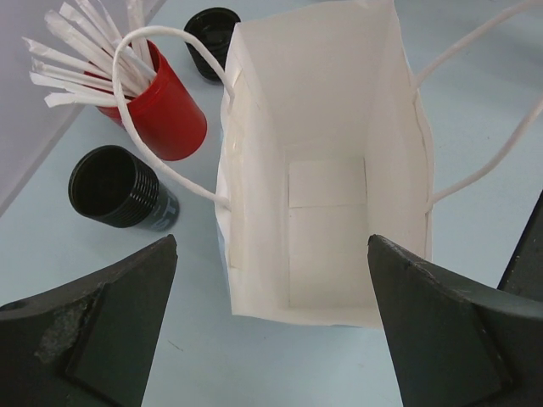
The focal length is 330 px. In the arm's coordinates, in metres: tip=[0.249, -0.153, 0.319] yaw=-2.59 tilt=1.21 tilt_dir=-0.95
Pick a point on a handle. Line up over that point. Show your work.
Handle: at (188, 185)
Going straight down, the gripper lands at: (316, 291)
Error right in the image ≈ -0.046 m
Error up in the image ≈ 0.036 m
Image right, in the arm's axes = (cos(yaw), sin(yaw)) = (cos(-2.59), sin(-2.59)) = (-0.852, -0.524)
Image up, in the arm's axes = (-sin(yaw), cos(yaw)) = (0.524, -0.852)
Move = error right × image right + error up × image up = -0.046 × (-0.852, -0.524) + 0.036 × (0.524, -0.852) = (0.058, -0.007) m
Goal = tip + move = (0.249, -0.153) + (0.058, -0.007) = (0.307, -0.160) m
Distance to move = √(0.058² + (-0.007)²) = 0.058 m
Lined up before moving (within 0.02 m)? 0.058 ≥ 0.02, so no
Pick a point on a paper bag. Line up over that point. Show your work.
Paper bag: at (327, 110)
Going straight down, the gripper lands at: (316, 291)
Error right in the image ≈ 0.029 m
Error up in the image ≈ 0.181 m
Image right, in the arm's axes = (cos(yaw), sin(yaw)) = (cos(-2.59), sin(-2.59)) = (-0.852, -0.524)
Image up, in the arm's axes = (-sin(yaw), cos(yaw)) = (0.524, -0.852)
Move = error right × image right + error up × image up = 0.029 × (-0.852, -0.524) + 0.181 × (0.524, -0.852) = (0.070, -0.169) m
Goal = tip + move = (0.249, -0.153) + (0.070, -0.169) = (0.319, -0.322) m
Distance to move = √(0.070² + (-0.169)²) = 0.183 m
Lined up before moving (within 0.02 m)? 0.183 ≥ 0.02, so no
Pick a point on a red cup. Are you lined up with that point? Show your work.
Red cup: at (161, 110)
Going straight down, the gripper lands at: (316, 291)
Error right in the image ≈ -0.177 m
Error up in the image ≈ 0.217 m
Image right, in the arm's axes = (cos(yaw), sin(yaw)) = (cos(-2.59), sin(-2.59)) = (-0.852, -0.524)
Image up, in the arm's axes = (-sin(yaw), cos(yaw)) = (0.524, -0.852)
Move = error right × image right + error up × image up = -0.177 × (-0.852, -0.524) + 0.217 × (0.524, -0.852) = (0.265, -0.092) m
Goal = tip + move = (0.249, -0.153) + (0.265, -0.092) = (0.514, -0.245) m
Distance to move = √(0.265² + (-0.092)²) = 0.281 m
Lined up (within 0.02 m)? 0.281 ≥ 0.02, so no
